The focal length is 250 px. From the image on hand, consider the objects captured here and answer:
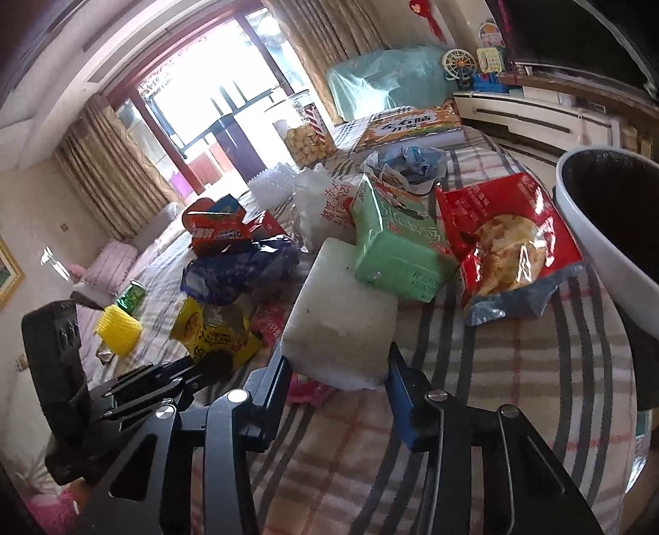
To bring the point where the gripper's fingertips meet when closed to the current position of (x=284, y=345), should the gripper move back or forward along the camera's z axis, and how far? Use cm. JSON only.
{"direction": "back", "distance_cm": 2.8}

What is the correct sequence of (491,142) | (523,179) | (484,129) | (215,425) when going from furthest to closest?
1. (484,129)
2. (491,142)
3. (523,179)
4. (215,425)

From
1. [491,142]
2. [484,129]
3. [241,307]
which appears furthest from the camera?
[484,129]

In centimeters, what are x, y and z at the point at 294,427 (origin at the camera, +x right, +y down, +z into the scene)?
(-2.3, 8.2, 12.5)

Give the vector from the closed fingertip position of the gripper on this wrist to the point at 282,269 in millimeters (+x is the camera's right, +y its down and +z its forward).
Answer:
(-41, -46, 62)

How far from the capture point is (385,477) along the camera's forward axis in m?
0.088

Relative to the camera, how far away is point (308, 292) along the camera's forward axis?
4.54 inches

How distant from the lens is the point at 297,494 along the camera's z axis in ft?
0.314

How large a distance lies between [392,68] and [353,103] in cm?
49.0

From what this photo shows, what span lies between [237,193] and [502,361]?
2.209 feet

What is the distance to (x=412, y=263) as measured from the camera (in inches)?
4.65

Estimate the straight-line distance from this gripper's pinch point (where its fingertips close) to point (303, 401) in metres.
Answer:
0.036

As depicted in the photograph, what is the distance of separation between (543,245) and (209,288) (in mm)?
218

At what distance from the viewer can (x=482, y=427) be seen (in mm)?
62

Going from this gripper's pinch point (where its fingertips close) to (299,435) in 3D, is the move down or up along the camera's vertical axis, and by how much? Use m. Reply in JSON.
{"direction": "down", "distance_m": 0.048}

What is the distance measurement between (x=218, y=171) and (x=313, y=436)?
4065mm

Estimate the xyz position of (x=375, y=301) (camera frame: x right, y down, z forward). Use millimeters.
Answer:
(19, 9, 121)

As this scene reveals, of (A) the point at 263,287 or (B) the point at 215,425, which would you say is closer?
(B) the point at 215,425

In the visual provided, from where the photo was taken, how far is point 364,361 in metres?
0.101

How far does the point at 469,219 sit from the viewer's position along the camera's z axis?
11.1 cm

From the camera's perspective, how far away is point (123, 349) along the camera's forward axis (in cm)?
31.2

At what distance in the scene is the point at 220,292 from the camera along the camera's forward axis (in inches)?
7.43

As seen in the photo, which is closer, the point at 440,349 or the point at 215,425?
the point at 215,425

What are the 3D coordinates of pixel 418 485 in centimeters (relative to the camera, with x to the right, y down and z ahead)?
(3.6, 8.7, 7.8)

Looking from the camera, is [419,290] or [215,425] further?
[419,290]

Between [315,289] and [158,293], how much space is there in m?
0.434

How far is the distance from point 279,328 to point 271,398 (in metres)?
0.104
